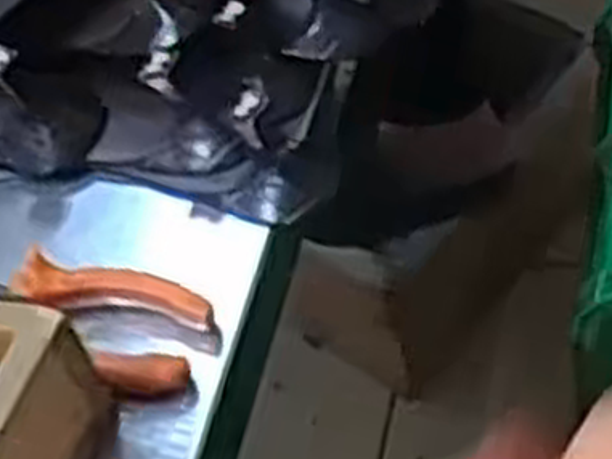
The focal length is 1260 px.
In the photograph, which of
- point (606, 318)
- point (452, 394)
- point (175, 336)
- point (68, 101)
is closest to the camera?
point (175, 336)

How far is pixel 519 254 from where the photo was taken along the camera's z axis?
53.56 inches

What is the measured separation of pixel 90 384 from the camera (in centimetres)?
48.1

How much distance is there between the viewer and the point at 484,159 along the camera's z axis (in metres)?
1.217

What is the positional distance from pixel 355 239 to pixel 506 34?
366 millimetres

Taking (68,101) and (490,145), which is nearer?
(68,101)

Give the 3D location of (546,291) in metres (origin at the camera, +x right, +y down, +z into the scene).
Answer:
(0.279, 0.072, 1.438)

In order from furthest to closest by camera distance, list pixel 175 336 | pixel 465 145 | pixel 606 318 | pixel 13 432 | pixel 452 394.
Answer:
pixel 452 394 → pixel 465 145 → pixel 606 318 → pixel 175 336 → pixel 13 432

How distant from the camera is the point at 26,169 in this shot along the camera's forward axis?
59.4cm

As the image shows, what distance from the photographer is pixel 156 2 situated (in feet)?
1.916

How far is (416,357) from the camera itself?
55.42 inches

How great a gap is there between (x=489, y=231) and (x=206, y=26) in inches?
30.35

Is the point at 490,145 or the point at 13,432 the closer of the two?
the point at 13,432

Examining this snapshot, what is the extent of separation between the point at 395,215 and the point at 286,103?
62.2cm

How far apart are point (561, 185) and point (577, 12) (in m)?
0.219

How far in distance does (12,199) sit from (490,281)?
2.814 ft

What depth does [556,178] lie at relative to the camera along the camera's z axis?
126.0 centimetres

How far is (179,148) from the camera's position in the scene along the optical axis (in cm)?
57.1

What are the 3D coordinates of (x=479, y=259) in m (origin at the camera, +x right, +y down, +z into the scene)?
(0.187, 0.032, 1.344)

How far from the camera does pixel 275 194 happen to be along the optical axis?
551mm

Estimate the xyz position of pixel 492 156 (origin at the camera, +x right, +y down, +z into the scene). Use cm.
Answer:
(18.2, -7.1, 121.7)

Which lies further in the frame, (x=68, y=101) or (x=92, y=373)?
(x=68, y=101)

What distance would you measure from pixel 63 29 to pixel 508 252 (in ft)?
2.727
